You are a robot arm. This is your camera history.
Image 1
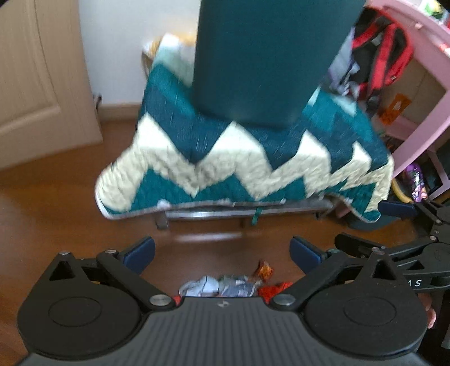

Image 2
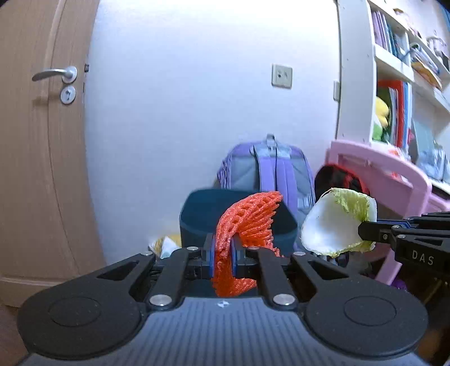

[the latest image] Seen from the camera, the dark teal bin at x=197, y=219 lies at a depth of 531 mm.
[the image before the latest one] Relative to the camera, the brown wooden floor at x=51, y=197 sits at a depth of 578 mm.
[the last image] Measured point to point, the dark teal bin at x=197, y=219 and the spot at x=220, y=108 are 407 mm apart.
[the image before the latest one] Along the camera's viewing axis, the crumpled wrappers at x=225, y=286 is 525 mm out.
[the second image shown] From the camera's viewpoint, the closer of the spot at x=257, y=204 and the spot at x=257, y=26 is the spot at x=257, y=204.
